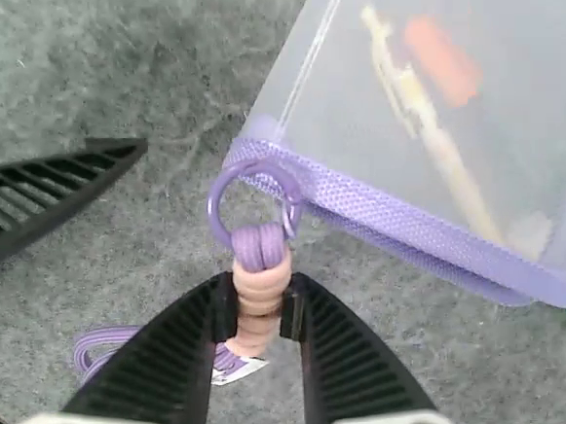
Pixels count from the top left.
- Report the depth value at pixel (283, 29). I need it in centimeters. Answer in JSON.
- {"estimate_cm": 18.9}
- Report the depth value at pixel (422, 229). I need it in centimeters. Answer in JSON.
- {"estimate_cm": 13.6}
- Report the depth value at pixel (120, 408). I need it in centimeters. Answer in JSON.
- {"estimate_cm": 7.9}
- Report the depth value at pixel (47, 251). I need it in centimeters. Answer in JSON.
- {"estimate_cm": 21.1}
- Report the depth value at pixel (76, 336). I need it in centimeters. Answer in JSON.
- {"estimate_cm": 22.2}
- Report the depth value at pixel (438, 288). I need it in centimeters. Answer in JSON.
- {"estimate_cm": 22.0}
